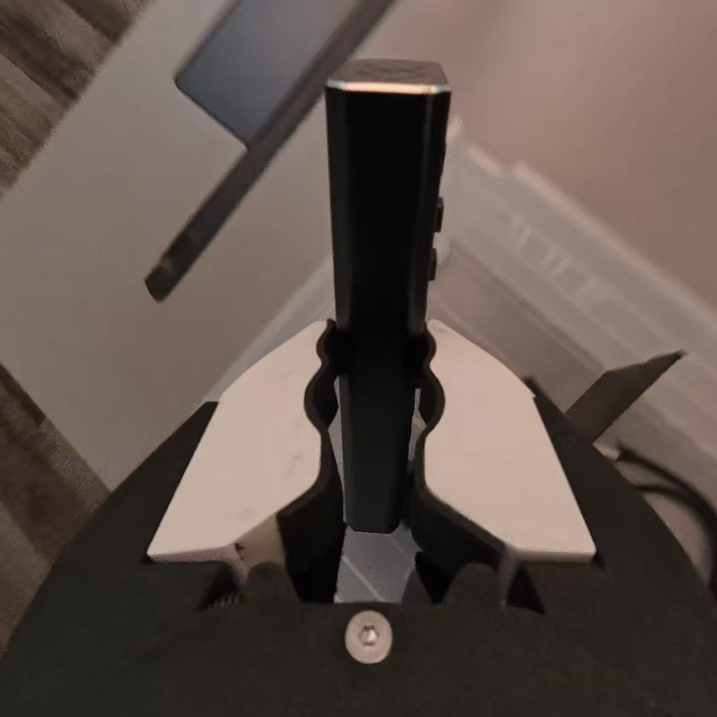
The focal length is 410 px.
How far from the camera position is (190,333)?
0.321 m

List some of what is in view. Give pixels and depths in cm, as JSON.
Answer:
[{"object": "long black USB hub", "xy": [387, 205], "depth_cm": 9.3}, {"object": "pale table", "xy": [657, 79], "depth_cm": 25.0}]

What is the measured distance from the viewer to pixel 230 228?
0.318 metres

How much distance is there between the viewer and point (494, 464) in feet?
0.250

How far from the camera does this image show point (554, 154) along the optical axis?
26.4 centimetres

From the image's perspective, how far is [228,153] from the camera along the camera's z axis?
32.2cm

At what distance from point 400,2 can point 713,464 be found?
0.377 m

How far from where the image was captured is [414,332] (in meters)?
0.111

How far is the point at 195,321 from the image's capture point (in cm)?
32.0

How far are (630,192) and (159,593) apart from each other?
0.313 m

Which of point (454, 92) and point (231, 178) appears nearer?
point (454, 92)

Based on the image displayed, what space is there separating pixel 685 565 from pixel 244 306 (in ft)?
0.969

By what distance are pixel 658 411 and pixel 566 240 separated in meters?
0.137

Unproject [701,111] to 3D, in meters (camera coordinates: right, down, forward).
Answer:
(0.217, -0.156, 0.243)

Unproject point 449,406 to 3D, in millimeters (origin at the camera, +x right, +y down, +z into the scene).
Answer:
(20, 11, 90)

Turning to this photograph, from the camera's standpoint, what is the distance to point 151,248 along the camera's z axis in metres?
0.333

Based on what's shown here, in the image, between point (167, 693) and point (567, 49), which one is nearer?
point (167, 693)
